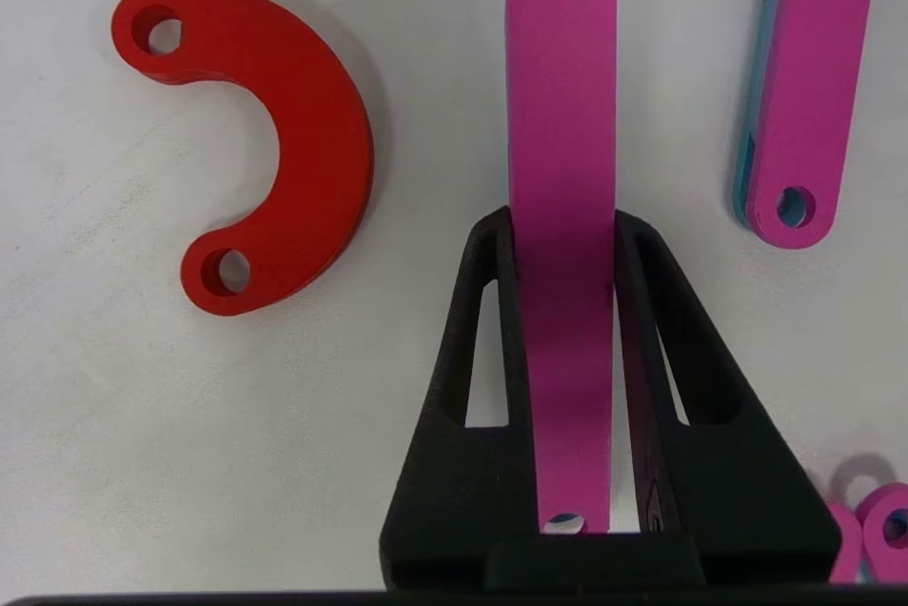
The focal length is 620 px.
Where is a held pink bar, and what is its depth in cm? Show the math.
Position in the image: (563, 205)
Edge pixels: (513, 225), (614, 225)
Span in pixels = 614 - 513 = 101 px
Real span ~ 1.9 cm
Distance from the camera = focal length * real span / span in pixels = 620 * 1.9 / 101 = 11.7 cm
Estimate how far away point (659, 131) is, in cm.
14.4
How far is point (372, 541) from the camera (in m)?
0.138
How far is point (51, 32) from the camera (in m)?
0.128
